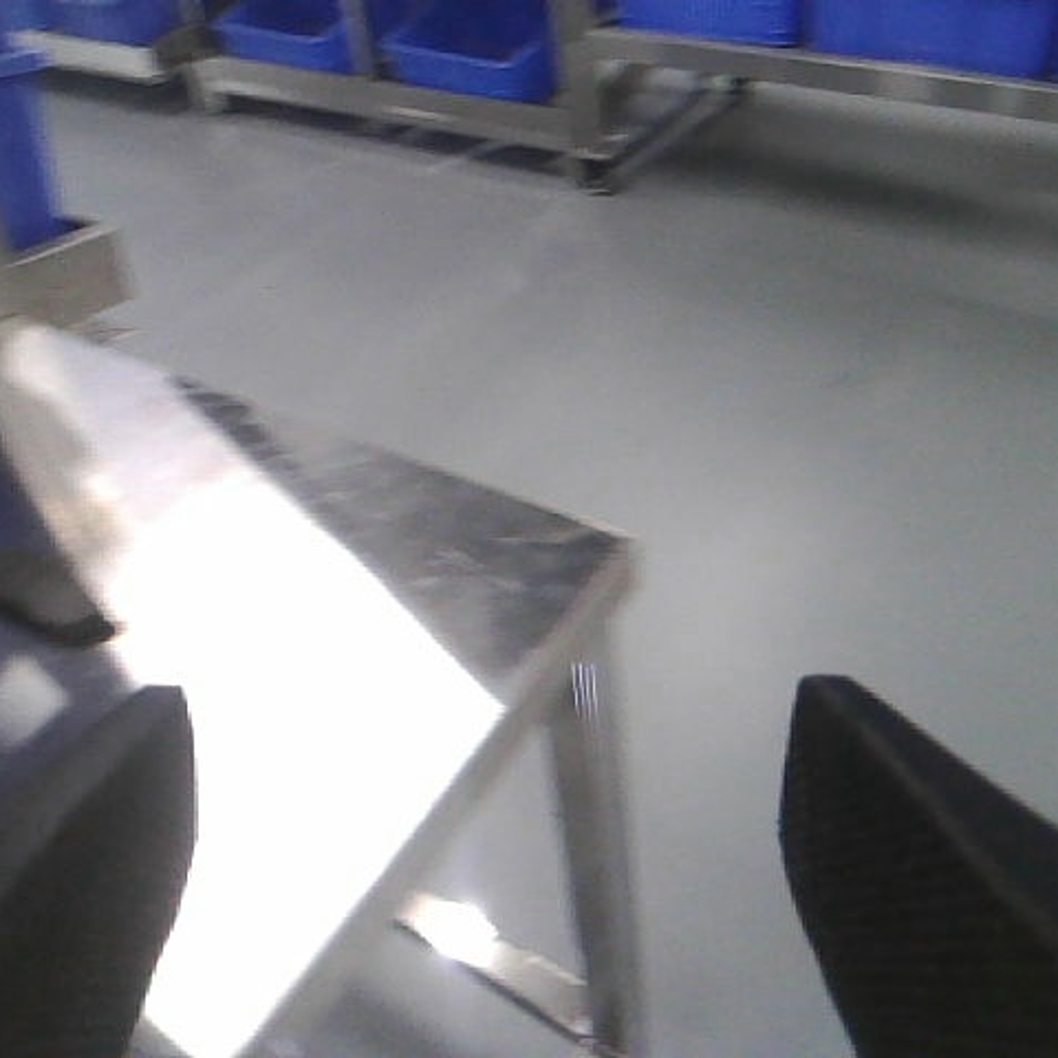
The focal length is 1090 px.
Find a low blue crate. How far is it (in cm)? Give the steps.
Location: (1003, 38)
Edges: (807, 38), (1054, 38)
Size in the image = 1054 - 807 = 247 px
Physical size ≈ 44.0 cm
Depth = focal length * physical size / size in the image = 1090 * 44.0 / 247 = 194.2 cm
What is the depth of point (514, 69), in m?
2.515
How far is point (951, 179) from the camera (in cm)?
248.3
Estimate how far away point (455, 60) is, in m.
2.589
